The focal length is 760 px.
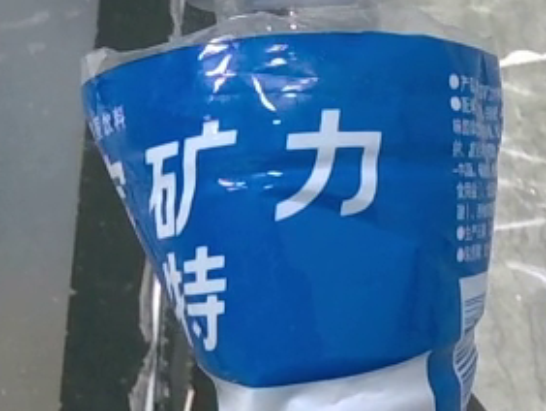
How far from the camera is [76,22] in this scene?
47.4cm

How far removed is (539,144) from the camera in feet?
1.073

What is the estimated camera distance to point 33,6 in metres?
0.494

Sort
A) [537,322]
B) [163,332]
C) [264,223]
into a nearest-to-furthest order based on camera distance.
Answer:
1. [264,223]
2. [537,322]
3. [163,332]

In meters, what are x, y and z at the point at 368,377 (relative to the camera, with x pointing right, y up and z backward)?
(0.011, -0.020, -0.087)

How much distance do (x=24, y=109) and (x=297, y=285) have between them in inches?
16.12

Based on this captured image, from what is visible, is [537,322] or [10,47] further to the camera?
[10,47]

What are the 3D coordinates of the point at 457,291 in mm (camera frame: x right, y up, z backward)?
(24, -11, -95)

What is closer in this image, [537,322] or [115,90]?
[115,90]

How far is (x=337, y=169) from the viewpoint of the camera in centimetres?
8.9

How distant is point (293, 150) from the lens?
8.9 centimetres

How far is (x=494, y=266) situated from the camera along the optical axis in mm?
315

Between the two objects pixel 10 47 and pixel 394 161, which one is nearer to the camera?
pixel 394 161

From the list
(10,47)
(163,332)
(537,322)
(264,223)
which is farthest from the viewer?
(10,47)

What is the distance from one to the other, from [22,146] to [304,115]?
15.51 inches

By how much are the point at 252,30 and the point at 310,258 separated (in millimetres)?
34

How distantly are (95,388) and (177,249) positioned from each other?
30.2 cm

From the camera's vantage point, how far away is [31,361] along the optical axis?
399 mm

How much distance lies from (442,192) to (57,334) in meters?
0.337

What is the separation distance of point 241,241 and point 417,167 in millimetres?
23

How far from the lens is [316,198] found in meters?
0.088

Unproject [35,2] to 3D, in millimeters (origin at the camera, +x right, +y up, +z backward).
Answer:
(-138, 118, -494)

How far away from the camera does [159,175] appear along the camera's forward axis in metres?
0.095
